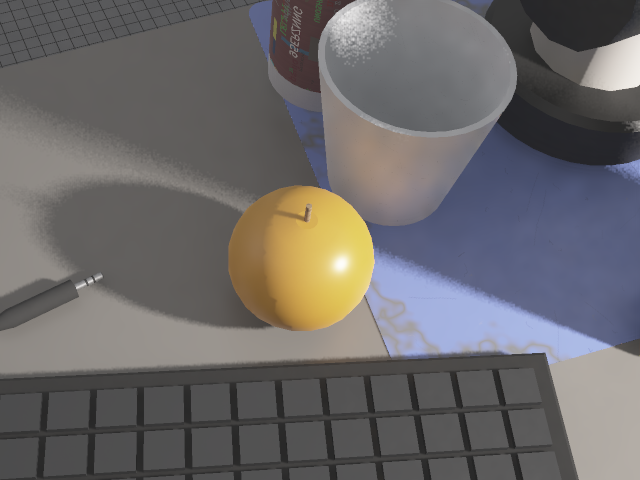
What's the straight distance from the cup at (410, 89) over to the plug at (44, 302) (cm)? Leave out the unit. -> 20.7
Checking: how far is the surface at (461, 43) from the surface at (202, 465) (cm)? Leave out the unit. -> 22.7
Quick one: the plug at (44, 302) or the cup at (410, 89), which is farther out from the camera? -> cup
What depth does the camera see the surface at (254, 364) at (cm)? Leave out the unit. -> 39.9
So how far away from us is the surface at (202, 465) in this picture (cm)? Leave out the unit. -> 35.3
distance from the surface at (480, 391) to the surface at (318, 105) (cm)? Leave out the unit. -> 18.2
